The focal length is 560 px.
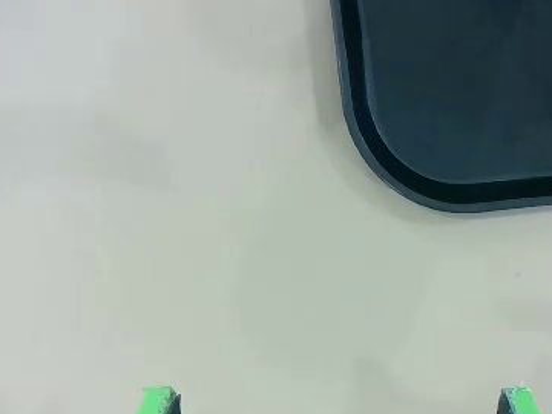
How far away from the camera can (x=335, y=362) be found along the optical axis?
28.7 cm

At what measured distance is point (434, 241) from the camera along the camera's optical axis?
0.281 meters

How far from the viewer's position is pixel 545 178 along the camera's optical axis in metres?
0.268

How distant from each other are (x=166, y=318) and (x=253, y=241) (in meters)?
0.064

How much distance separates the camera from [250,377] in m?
0.291

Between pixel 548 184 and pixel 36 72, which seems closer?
pixel 548 184

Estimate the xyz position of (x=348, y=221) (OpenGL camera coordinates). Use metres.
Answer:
(0.037, -0.007, -0.284)

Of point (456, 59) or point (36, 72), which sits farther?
point (36, 72)

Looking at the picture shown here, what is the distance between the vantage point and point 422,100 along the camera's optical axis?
272 millimetres

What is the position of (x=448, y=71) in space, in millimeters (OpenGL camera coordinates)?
(87, 71, -271)

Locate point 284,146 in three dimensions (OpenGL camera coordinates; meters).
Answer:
(0.004, 0.031, -0.284)

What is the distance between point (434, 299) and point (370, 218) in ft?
0.183

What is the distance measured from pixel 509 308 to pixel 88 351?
0.777ft

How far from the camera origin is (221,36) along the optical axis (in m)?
0.284

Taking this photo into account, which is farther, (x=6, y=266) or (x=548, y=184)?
(x=6, y=266)

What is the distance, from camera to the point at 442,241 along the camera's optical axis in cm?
28.1

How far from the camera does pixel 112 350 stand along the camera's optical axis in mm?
295

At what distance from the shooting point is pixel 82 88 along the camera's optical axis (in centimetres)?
29.0

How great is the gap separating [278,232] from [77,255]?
4.42 inches

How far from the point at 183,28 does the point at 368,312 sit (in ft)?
0.593

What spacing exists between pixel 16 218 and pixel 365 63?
0.209 meters
